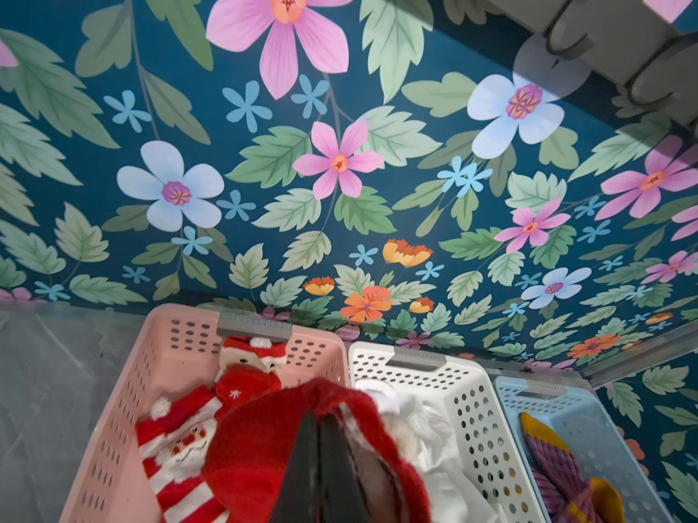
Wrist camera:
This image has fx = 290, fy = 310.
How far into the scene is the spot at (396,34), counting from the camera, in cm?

~19.8 cm

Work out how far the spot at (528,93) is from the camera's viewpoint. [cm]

~24.0 cm

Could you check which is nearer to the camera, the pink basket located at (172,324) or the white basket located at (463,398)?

the pink basket

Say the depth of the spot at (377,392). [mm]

~405 mm

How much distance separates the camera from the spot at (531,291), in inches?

~17.7 in

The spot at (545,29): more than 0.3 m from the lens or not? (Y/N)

N

